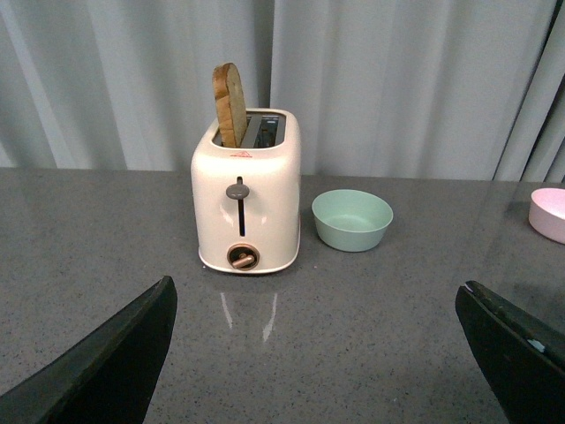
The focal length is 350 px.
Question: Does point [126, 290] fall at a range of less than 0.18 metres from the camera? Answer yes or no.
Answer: No.

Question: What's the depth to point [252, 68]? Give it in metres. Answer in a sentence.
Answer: Point [252, 68] sits 0.606 metres from the camera.

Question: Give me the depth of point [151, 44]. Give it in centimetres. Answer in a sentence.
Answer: The estimated depth of point [151, 44] from the camera is 60.8 centimetres.

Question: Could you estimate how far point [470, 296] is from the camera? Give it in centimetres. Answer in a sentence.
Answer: Point [470, 296] sits 9.4 centimetres from the camera.

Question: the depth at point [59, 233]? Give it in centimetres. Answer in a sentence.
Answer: Point [59, 233] has a depth from the camera of 53.9 centimetres.

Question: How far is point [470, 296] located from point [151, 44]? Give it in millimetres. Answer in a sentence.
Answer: A straight line from point [470, 296] to point [151, 44] would be 667 millimetres long.

